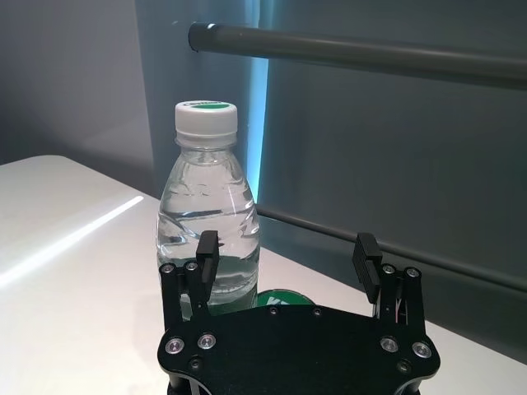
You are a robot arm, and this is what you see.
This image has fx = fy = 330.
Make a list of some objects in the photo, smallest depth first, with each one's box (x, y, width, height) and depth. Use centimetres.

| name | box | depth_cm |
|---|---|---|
| clear plastic water bottle | [156, 101, 103, 213] | 15.4 |
| green round lid | [257, 289, 58, 17] | 30.9 |
| grey metal pipe | [189, 23, 338, 67] | 44.6 |
| grey metal pipe | [257, 204, 270, 89] | 59.9 |

